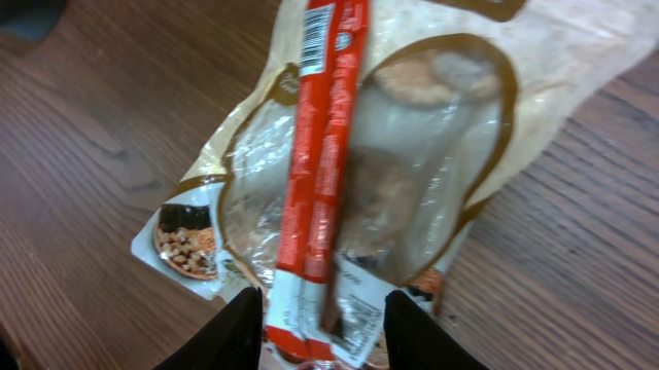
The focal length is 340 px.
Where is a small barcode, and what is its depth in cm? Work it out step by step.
Location: (362, 317)
Edge pixels: (343, 349), (368, 304)
Size in the image = sqrt((368 - 343)^2 + (349 - 304)^2) = 51 px
Physical size ≈ 2.1 cm
Distance from the camera = focal length * physical size / size in the image = 340 * 2.1 / 51 = 14.0 cm
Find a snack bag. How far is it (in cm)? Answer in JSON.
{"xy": [481, 68], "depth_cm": 12.4}
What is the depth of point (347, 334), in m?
0.136
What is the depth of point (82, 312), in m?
0.240
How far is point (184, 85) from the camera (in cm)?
21.1
